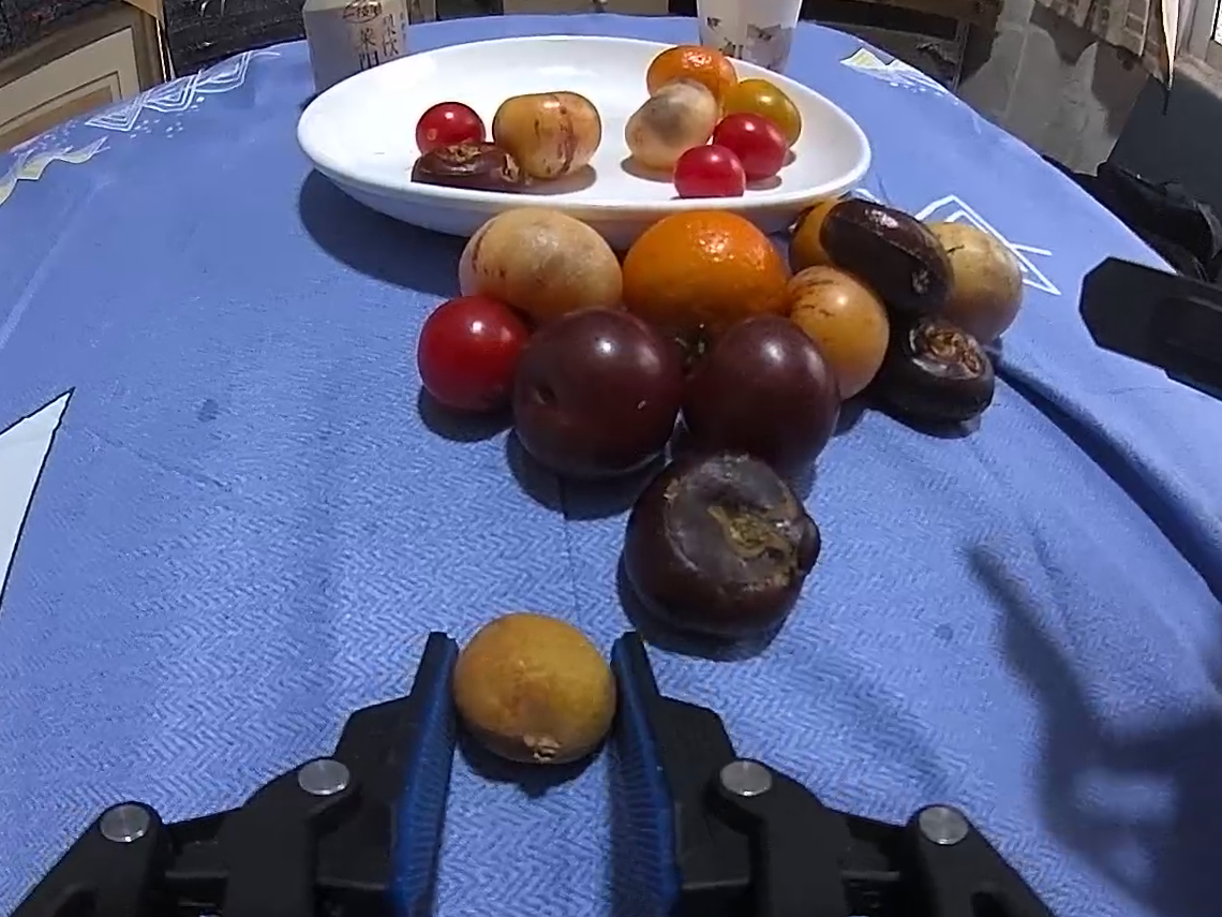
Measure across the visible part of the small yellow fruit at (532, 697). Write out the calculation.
Real size ≈ 2.6 cm
Edges: (516, 763), (553, 618)
Size in the image = √((553 − 516)² + (763 − 618)²) = 150 px
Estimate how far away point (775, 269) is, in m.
0.158
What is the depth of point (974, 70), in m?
1.171
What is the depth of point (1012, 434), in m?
0.167
